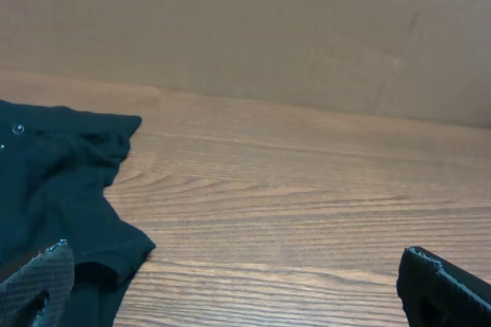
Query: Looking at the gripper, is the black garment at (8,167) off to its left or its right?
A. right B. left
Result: B
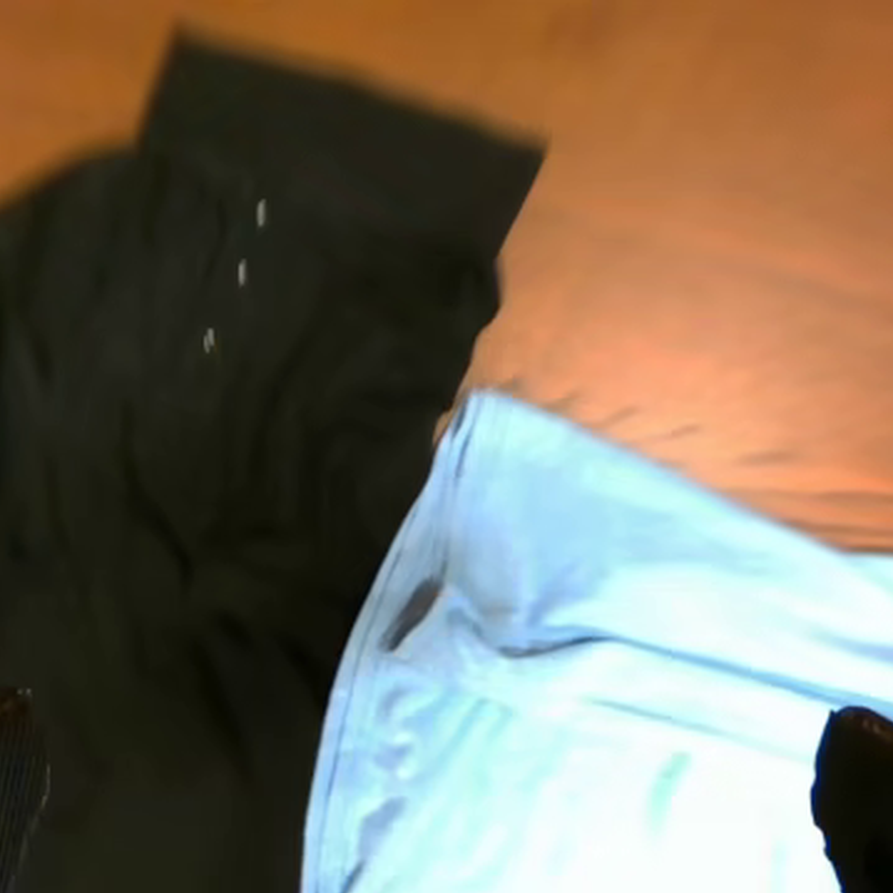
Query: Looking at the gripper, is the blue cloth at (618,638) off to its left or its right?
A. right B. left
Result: A
